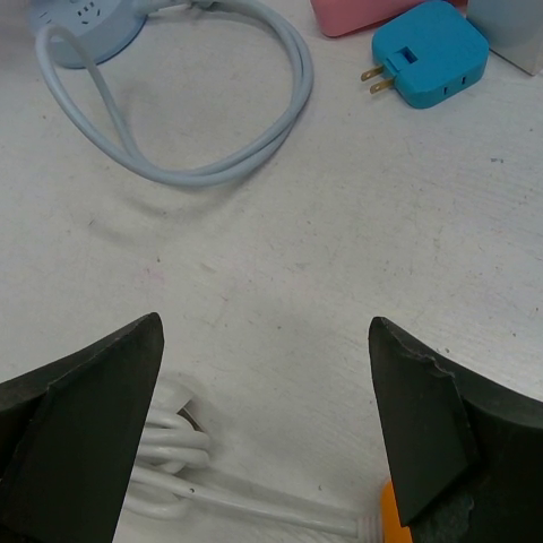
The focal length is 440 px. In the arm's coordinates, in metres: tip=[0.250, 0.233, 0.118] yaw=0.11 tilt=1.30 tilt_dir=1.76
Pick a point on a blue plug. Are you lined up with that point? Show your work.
Blue plug: at (430, 51)
Where the gripper would land if it went straight down: (321, 379)
Gap right in the picture ~ 0.080 m
Gap up in the picture ~ 0.194 m
Picture right, in the arm's axes = (cos(yaw), sin(yaw)) = (cos(0.11), sin(0.11)) = (0.994, 0.110)
Picture up, in the arm's axes = (-sin(yaw), cos(yaw)) = (-0.110, 0.994)
Move = gap right * picture right + gap up * picture up = 0.080 * (0.994, 0.110) + 0.194 * (-0.110, 0.994) = (0.058, 0.202) m
Goal = tip + move = (0.250, 0.233) + (0.058, 0.202) = (0.308, 0.435) m
Distance to move = sqrt(0.058**2 + 0.202**2) = 0.210 m
Lined up (within 0.02 m)? 0.210 >= 0.02, so no
